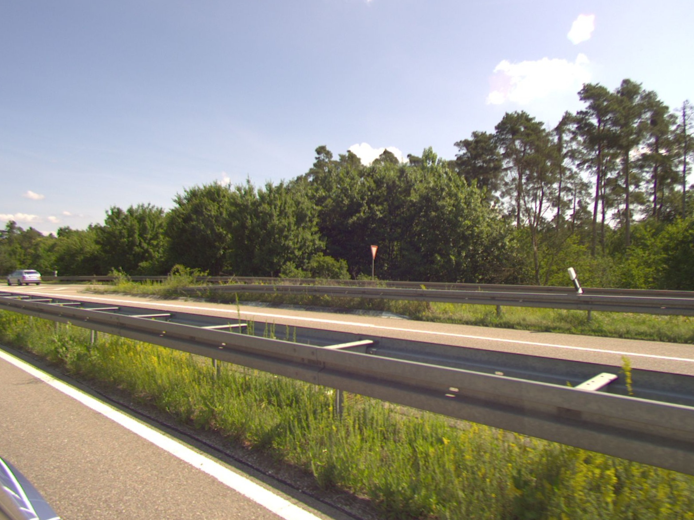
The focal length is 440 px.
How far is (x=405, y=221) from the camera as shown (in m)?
36.2

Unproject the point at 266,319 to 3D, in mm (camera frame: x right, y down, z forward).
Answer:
(-2152, 1552, 11964)

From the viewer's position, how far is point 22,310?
31.6 ft

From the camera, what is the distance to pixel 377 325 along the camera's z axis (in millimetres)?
10415

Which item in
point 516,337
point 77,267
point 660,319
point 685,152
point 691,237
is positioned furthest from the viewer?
point 77,267

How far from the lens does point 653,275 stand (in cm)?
3554

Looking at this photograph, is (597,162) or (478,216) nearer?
(478,216)

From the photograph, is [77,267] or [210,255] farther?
[77,267]

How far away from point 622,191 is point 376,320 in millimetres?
45444

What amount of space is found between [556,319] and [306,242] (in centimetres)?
2500

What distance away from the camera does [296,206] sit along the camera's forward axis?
35255mm

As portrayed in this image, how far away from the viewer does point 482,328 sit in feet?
31.1

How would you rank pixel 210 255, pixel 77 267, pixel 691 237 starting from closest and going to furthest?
pixel 691 237, pixel 210 255, pixel 77 267

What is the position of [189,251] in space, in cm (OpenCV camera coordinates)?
(-1393, -71, 3980)

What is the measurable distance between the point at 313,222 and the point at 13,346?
28.1 metres

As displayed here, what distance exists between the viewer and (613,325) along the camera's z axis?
8.68m

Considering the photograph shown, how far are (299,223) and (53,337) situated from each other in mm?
26531

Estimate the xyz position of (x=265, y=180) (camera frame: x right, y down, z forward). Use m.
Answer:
(-6.62, -6.35, 36.55)

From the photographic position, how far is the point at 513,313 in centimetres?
1072

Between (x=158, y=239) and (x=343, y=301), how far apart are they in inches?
1489

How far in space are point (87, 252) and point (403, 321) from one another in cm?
4903

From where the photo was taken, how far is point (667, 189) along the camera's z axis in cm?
5813

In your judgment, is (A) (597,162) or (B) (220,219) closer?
(B) (220,219)
